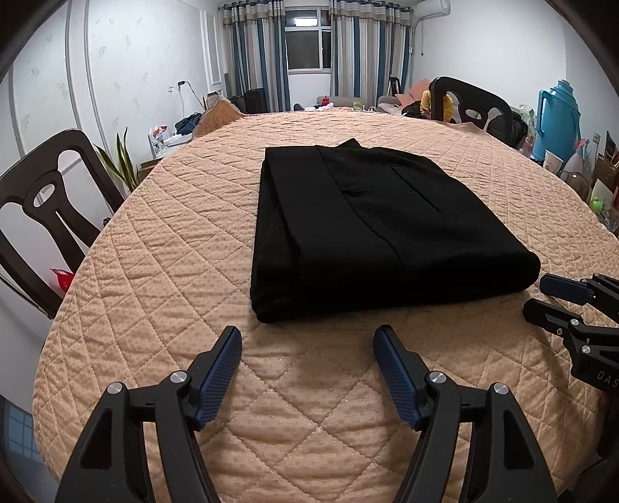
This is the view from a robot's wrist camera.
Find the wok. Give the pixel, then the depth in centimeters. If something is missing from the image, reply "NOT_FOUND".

NOT_FOUND

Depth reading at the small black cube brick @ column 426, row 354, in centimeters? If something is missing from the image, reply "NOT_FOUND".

NOT_FOUND

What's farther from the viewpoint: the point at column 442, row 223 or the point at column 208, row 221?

the point at column 208, row 221

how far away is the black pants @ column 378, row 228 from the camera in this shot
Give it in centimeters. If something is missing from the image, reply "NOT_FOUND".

~13.8 cm

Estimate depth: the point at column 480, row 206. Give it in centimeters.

~16.6 cm

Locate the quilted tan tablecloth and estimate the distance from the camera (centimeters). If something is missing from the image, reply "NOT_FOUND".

column 163, row 248, 17.9 cm

